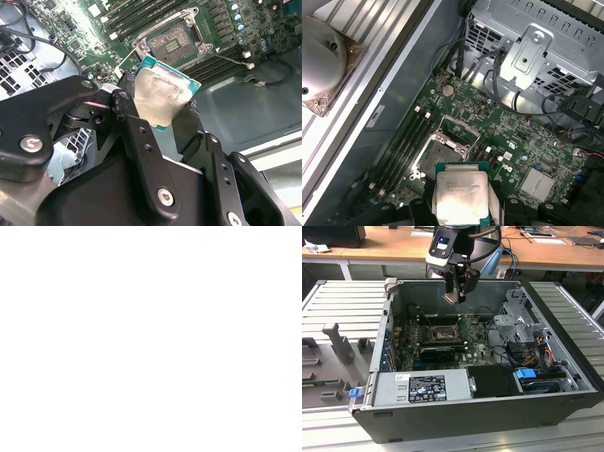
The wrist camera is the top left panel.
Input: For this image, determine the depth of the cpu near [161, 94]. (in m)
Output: 0.146m
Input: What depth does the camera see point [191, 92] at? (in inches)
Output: 5.7in
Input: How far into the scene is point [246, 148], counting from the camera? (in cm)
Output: 21.5cm
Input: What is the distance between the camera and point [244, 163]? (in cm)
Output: 10.9cm
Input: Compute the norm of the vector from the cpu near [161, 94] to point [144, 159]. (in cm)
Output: 8.0cm
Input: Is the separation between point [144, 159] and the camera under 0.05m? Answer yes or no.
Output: no
